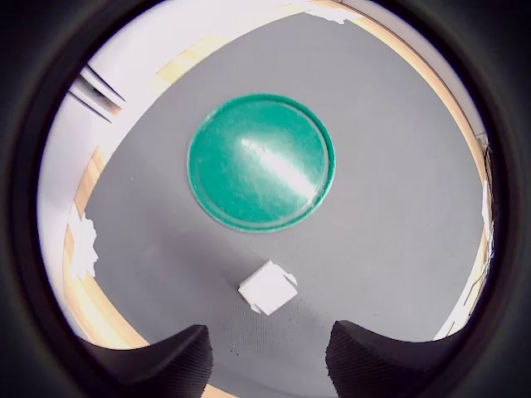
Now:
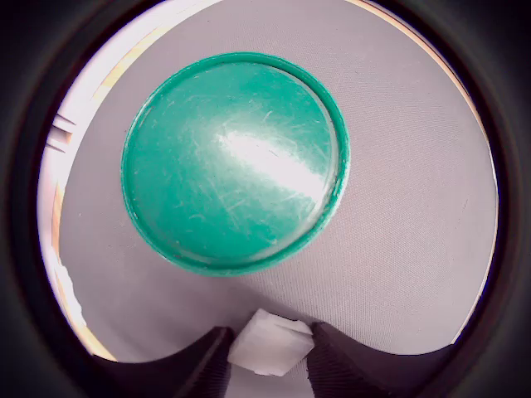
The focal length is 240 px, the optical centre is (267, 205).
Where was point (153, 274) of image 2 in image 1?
[198, 227]
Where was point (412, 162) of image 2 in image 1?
[378, 187]
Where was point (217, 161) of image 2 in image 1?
[257, 166]
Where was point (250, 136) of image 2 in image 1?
[278, 155]
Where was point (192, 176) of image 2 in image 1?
[240, 171]
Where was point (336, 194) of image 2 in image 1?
[321, 197]
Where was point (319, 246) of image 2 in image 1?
[306, 225]
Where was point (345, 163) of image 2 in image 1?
[329, 181]
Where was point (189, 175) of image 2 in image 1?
[238, 170]
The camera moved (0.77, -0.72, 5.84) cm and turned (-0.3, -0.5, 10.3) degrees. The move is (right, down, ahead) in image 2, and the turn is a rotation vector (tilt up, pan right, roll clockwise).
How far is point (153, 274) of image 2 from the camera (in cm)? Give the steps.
Same point in image 1: (198, 227)
Lens distortion: too large to triangulate
Estimated depth ≈ 7.7 cm
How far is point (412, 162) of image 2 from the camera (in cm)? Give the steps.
Same point in image 1: (378, 187)
Lens distortion: too large to triangulate
Estimated depth ≈ 8.0 cm
